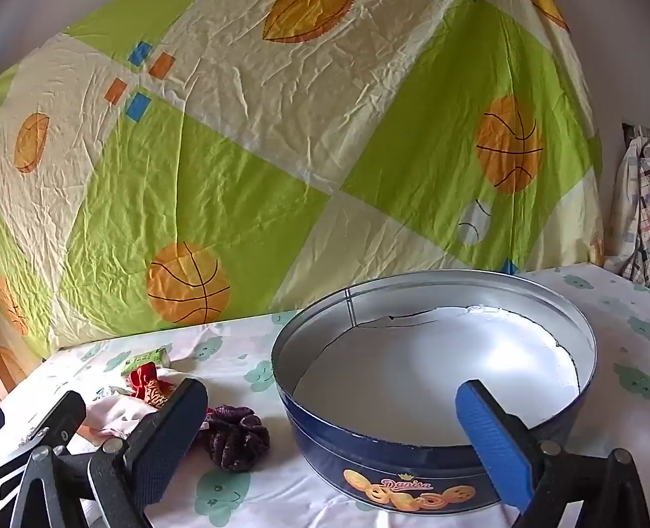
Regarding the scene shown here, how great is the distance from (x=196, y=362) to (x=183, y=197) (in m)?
0.233

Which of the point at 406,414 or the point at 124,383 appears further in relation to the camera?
the point at 124,383

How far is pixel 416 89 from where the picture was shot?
1.195 ft

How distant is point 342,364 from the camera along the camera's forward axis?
30.0 centimetres

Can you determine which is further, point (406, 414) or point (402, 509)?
point (406, 414)

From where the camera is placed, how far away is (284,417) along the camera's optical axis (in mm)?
245

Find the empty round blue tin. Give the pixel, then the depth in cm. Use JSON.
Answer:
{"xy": [425, 476], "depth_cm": 11.6}

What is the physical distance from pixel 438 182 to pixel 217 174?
31.9cm

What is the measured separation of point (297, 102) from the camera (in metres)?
0.366

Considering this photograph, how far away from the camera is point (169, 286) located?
43.4 centimetres

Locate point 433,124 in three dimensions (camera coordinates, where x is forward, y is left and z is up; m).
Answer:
(0.395, -0.158, 0.211)

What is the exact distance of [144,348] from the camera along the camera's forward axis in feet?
1.452

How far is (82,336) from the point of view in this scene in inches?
18.57

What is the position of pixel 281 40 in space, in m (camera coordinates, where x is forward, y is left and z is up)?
(0.337, 0.062, 0.318)

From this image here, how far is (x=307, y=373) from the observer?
29.3cm

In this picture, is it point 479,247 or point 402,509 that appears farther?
point 479,247

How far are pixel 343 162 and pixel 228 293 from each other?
262 millimetres

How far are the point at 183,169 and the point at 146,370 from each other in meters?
0.273
